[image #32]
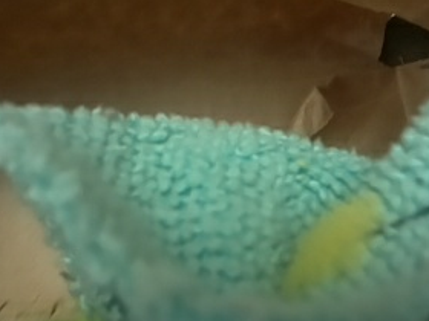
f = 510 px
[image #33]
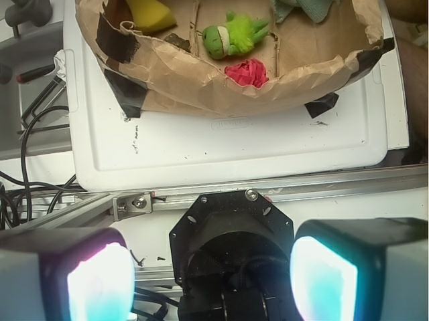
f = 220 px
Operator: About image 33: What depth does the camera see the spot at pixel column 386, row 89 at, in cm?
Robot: 27.8
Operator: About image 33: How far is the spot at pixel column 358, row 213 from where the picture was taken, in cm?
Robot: 27.6
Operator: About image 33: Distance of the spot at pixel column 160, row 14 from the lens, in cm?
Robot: 25.9
